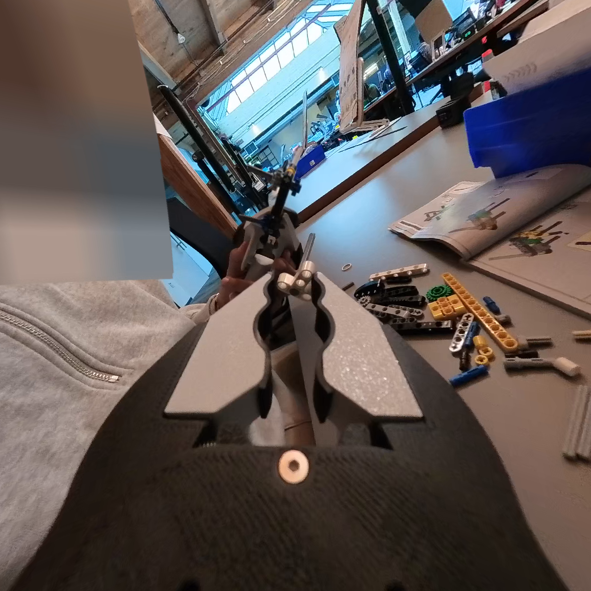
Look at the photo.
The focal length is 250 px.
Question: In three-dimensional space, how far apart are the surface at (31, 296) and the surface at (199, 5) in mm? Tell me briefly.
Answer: roughly 5749 mm

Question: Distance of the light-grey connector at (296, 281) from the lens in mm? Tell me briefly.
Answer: Maybe 141 mm.

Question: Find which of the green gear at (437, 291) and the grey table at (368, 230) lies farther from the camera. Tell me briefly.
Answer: The grey table is further.

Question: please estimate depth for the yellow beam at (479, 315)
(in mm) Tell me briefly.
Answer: It's about 192 mm away.

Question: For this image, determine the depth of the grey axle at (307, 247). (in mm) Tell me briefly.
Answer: About 180 mm.

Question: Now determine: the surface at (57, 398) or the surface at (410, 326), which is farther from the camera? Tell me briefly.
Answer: The surface at (410, 326) is further.

